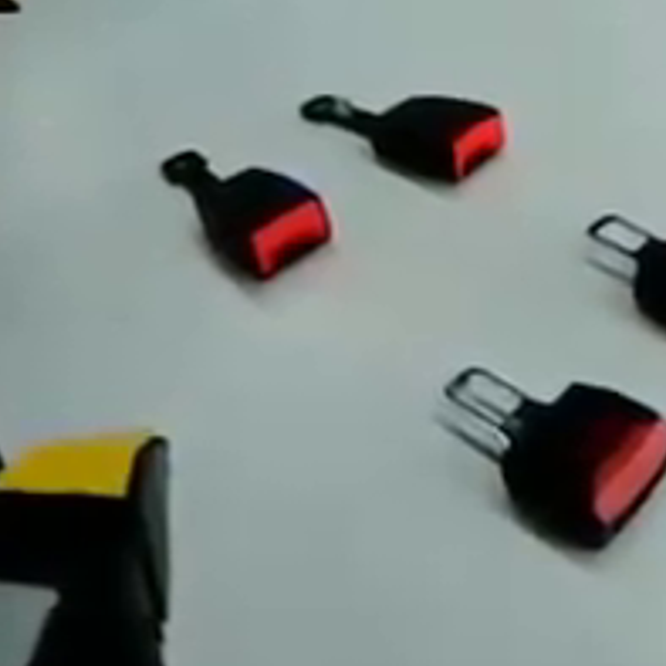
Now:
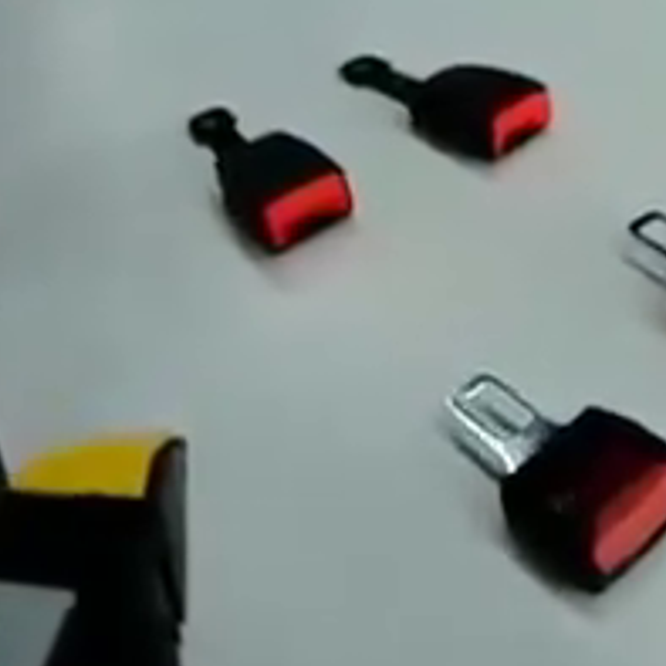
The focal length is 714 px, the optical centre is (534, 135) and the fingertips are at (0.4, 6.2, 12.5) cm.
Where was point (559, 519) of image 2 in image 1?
[556, 481]
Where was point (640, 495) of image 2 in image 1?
[630, 454]
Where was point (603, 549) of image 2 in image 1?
[602, 503]
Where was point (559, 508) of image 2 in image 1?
[556, 473]
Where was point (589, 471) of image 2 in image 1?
[582, 437]
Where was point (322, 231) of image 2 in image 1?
[305, 256]
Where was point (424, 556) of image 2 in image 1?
[427, 529]
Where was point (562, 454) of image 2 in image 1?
[553, 427]
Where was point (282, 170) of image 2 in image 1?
[261, 203]
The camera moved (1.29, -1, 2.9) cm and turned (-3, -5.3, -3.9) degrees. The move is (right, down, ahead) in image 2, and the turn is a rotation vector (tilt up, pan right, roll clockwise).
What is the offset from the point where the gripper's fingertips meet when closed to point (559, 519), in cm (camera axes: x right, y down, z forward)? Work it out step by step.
In image 1: (556, 481)
Lens distortion: too large to triangulate
Estimated depth ≈ 18.6 cm
Right of the camera ≈ 0.7 cm
Down from the camera ≈ 11.2 cm
From the fingertips = (right, down, depth) − fingertips = (0.7, 11.2, 18.6) − (0.4, 6.2, 12.5) = (0.3, 5.0, 6.1) cm
Is that point where the fingertips would close? no
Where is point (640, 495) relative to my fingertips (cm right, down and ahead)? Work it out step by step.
In image 1: (630, 454)
Lens distortion: too large to triangulate
Estimated depth ≈ 19.0 cm
Right of the camera ≈ 3.1 cm
Down from the camera ≈ 10.6 cm
From the fingertips = (right, down, depth) − fingertips = (3.1, 10.6, 19.0) − (0.4, 6.2, 12.5) = (2.7, 4.4, 6.5) cm
Is that point where the fingertips would close? no
